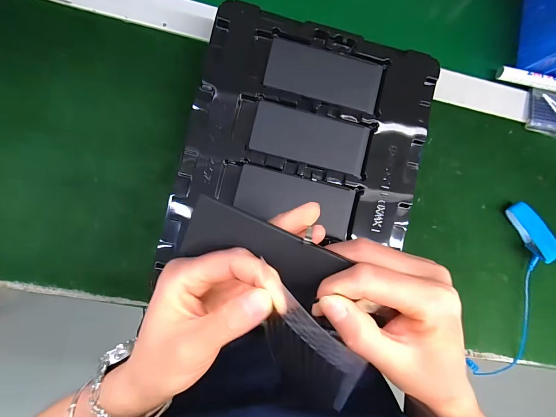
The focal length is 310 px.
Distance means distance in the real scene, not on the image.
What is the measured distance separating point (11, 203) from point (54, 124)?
9.2 centimetres

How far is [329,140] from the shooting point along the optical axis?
0.29 meters

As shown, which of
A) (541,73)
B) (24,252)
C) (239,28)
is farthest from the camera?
(541,73)

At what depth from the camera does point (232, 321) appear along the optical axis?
6.57 inches

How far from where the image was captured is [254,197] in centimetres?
28.7

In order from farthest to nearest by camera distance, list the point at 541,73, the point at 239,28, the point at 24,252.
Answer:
the point at 541,73, the point at 24,252, the point at 239,28

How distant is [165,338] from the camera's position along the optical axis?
18.2 centimetres

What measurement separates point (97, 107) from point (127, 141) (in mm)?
48

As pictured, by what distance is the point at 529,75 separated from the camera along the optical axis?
0.37 metres

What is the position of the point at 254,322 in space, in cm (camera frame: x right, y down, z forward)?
(-1.3, 6.2, 16.6)

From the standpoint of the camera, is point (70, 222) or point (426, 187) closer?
point (70, 222)

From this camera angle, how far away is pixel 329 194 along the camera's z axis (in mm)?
293

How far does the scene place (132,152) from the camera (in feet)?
1.10

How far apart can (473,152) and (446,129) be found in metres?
0.05

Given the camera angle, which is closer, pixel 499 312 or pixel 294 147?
pixel 294 147

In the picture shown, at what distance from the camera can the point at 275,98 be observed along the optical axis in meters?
0.29

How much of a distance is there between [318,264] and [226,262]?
0.06m

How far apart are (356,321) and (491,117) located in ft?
1.17

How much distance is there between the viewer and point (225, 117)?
282mm

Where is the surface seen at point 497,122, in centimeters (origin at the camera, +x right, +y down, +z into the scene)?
(27.5, -10.7, 38.4)

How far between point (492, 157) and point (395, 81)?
19.0 centimetres

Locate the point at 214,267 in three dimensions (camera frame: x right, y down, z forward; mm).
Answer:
(-37, 35, 180)

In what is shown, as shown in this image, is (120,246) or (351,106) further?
(120,246)
